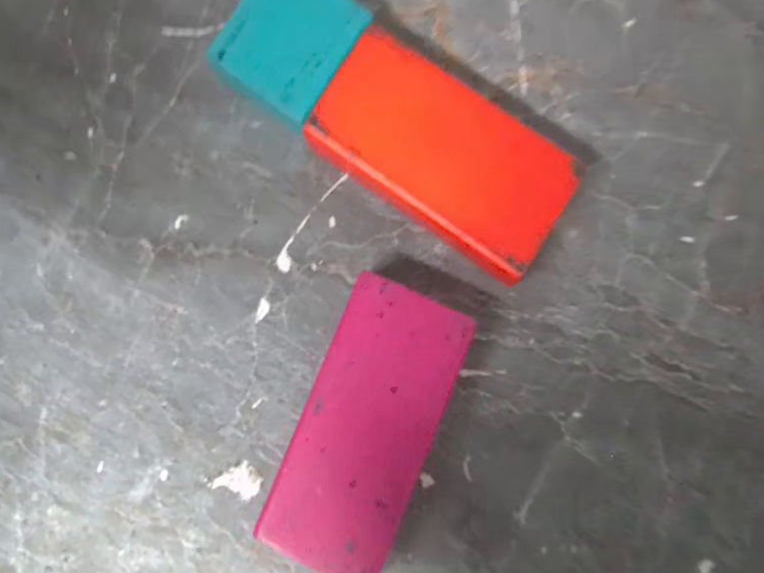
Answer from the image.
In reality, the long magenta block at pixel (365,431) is 3 cm wide.
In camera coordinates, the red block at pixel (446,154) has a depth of 15 cm.
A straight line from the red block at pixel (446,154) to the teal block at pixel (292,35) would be 5 cm long.
